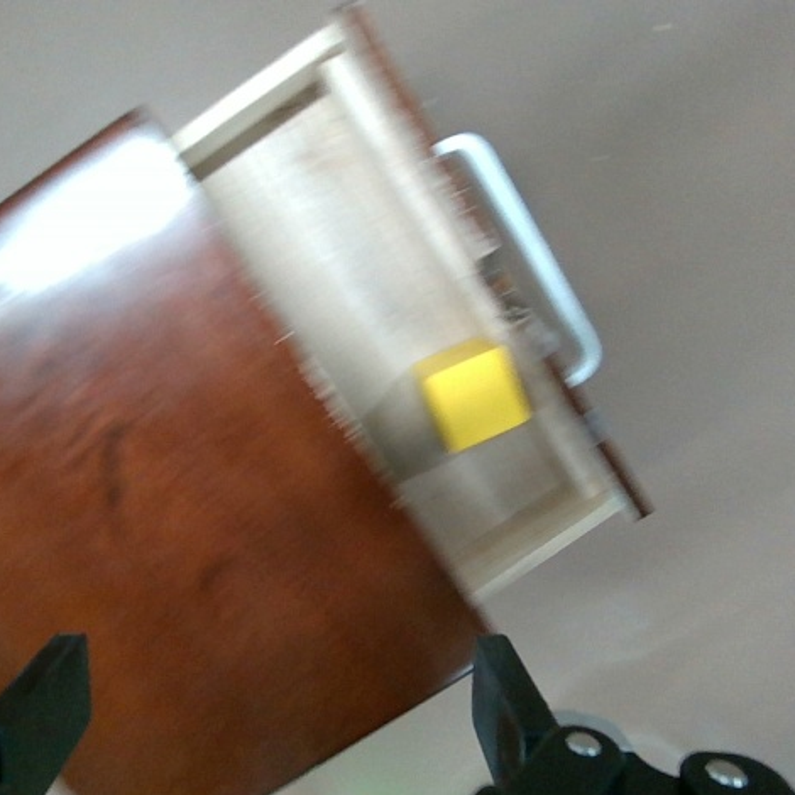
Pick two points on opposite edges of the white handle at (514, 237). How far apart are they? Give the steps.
True span ≈ 16.1 cm
Edge pixels: (456, 136), (591, 372)
Span in the image = √((591 - 456)² + (372 - 136)²) = 272 px
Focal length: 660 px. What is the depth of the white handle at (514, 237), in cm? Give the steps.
Depth = focal length × true span / span in the image = 660 × 16.1 / 272 = 39.1 cm
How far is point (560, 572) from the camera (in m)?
0.596
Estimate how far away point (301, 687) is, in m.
0.368
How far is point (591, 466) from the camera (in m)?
0.392
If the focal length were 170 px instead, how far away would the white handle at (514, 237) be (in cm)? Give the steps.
Depth = focal length × true span / span in the image = 170 × 16.1 / 272 = 10.1 cm
